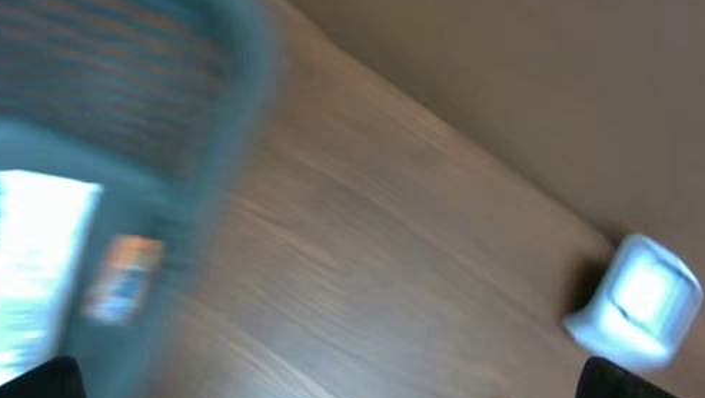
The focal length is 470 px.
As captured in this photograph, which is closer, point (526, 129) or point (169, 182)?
point (169, 182)

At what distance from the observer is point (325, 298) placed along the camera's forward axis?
1.639ft

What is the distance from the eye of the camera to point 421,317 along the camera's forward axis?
1.730 feet

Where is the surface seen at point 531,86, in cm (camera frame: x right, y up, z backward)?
(20.2, 12.7, -54.6)

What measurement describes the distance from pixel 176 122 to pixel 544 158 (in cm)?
46.1

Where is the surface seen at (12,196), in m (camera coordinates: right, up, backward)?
(-0.306, 0.002, -0.396)

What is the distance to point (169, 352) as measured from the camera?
1.407 ft

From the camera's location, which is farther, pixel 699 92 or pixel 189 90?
pixel 699 92

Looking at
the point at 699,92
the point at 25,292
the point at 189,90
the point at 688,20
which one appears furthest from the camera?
the point at 699,92

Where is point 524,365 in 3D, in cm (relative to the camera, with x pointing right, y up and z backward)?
(20.0, -19.5, -54.7)

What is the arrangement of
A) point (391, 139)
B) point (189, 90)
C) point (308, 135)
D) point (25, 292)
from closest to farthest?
point (189, 90) < point (25, 292) < point (308, 135) < point (391, 139)

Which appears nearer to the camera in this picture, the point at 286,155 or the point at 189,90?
the point at 189,90

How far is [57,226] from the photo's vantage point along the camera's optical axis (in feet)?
1.301

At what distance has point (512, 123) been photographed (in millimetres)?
598

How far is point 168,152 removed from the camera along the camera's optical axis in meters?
0.397

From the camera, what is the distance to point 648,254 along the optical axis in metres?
0.553

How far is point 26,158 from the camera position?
1.374 feet

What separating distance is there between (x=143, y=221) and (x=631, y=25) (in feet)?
1.613

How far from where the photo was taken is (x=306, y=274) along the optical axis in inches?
19.79

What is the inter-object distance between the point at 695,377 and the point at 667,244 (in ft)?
0.594

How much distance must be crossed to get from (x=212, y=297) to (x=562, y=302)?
1.415 ft

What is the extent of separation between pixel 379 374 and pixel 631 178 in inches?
14.81

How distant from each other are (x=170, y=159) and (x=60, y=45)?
123 mm
